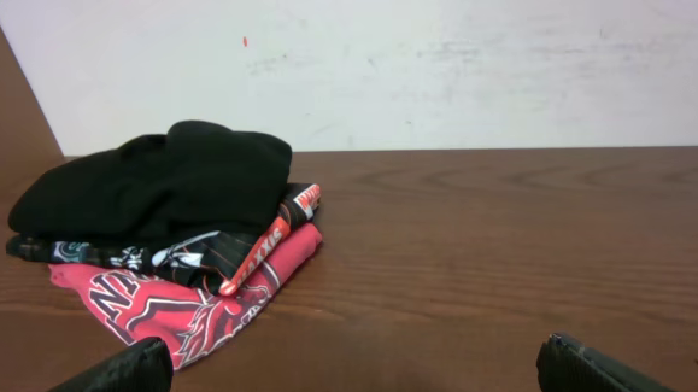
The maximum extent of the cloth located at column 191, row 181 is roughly 25 cm.
